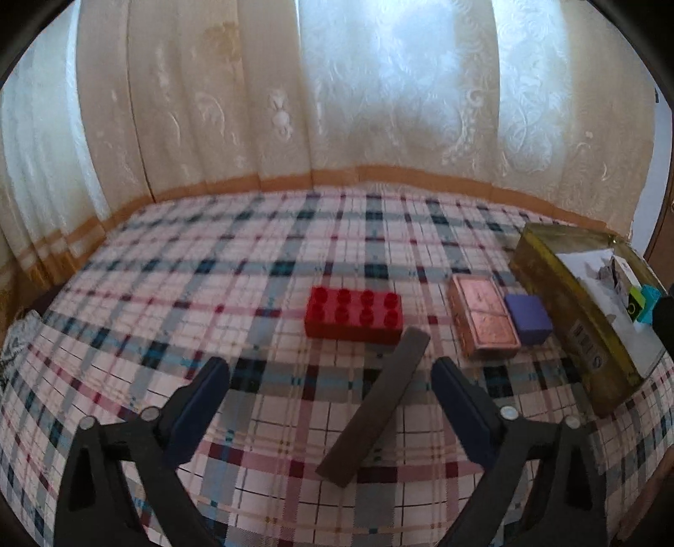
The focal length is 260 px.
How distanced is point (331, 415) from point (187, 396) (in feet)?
0.289

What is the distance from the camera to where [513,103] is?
22.4 centimetres

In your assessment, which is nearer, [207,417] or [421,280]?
[207,417]

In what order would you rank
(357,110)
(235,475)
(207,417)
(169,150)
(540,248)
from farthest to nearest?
(169,150)
(357,110)
(540,248)
(235,475)
(207,417)

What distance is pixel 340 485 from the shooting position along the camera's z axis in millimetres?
88

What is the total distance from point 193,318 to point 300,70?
0.310 m

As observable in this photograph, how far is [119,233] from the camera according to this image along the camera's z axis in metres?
0.329

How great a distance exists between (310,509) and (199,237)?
0.984ft

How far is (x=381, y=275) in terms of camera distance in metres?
0.222

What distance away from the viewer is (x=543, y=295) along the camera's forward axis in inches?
6.93

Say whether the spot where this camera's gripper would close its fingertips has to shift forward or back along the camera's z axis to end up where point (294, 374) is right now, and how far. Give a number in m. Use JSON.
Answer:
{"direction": "forward", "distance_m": 0.024}

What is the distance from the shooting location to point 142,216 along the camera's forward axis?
0.365 metres

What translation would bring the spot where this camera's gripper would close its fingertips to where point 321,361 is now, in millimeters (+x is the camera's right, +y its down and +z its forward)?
(-5, 12, 31)

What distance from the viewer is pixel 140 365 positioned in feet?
0.504

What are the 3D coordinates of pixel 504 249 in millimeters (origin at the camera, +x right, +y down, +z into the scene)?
(207, -46, 253)

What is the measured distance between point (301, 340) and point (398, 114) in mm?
331

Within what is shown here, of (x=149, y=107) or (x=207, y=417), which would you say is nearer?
(x=207, y=417)

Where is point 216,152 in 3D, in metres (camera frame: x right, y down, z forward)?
(-0.177, -0.211, 0.335)

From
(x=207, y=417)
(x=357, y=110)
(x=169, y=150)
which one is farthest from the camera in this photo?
(x=169, y=150)

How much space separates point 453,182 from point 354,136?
0.164 metres

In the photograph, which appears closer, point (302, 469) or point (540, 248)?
point (302, 469)

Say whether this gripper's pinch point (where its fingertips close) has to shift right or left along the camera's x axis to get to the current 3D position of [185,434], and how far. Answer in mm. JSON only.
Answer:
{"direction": "left", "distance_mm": 44}

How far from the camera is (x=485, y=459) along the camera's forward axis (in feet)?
0.179

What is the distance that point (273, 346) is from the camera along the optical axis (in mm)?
171

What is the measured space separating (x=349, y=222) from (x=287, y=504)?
10.78 inches

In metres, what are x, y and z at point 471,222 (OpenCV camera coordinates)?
(0.187, -0.087, 0.297)

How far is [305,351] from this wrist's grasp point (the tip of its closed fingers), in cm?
4.1
